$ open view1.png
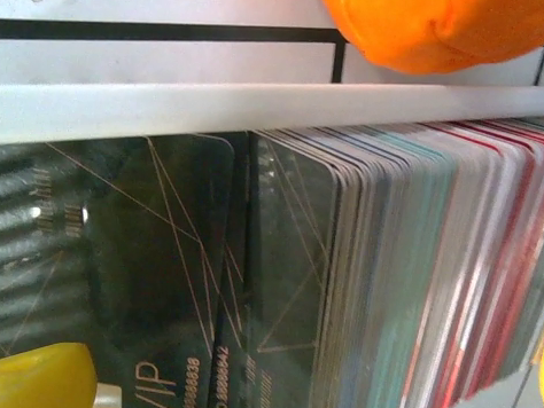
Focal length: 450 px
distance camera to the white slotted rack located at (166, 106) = 0.072 m
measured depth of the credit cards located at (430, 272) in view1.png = 0.097 m
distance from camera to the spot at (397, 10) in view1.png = 0.085 m
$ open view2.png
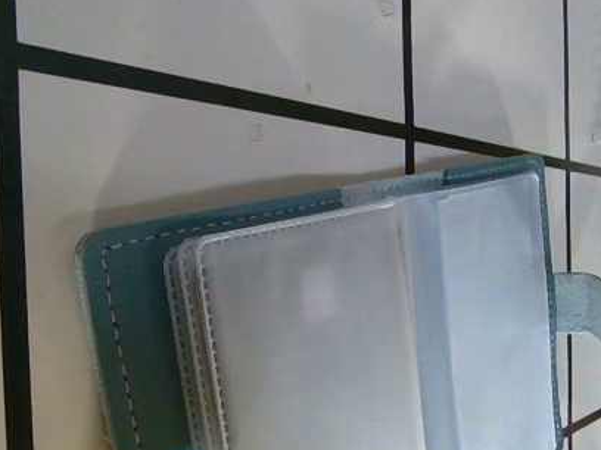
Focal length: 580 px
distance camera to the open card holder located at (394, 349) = 0.127 m
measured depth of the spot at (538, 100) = 0.208 m
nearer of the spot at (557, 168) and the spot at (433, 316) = The spot at (433, 316)
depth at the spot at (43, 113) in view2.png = 0.088 m
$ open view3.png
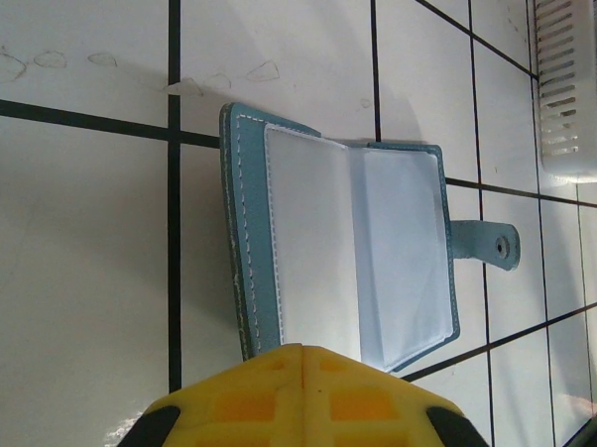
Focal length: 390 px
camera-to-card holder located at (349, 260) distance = 0.136 m
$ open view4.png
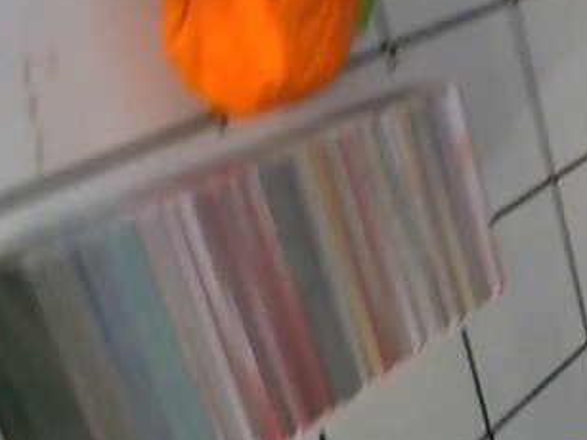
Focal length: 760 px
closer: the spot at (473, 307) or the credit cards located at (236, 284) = The credit cards located at (236, 284)
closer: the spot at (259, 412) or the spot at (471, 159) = The spot at (259, 412)
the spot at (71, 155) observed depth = 0.244 m
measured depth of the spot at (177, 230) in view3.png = 0.119 m
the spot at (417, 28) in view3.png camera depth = 0.212 m
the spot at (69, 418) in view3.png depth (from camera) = 0.098 m
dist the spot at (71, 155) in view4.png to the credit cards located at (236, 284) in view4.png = 0.074 m
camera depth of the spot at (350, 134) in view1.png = 0.091 m
